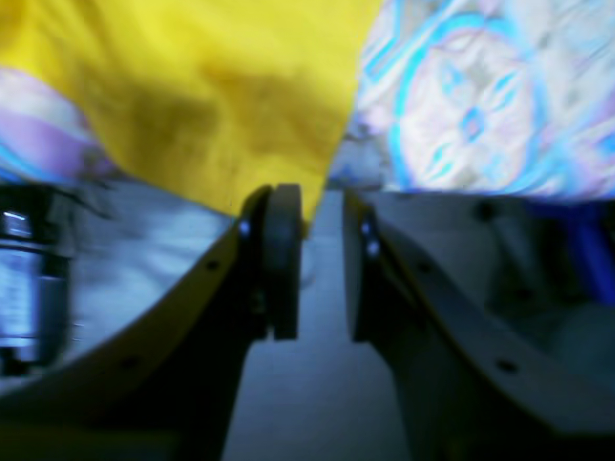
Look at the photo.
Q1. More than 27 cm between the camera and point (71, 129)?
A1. no

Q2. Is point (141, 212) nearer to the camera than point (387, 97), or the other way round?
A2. point (387, 97)

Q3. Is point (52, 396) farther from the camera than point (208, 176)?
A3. no

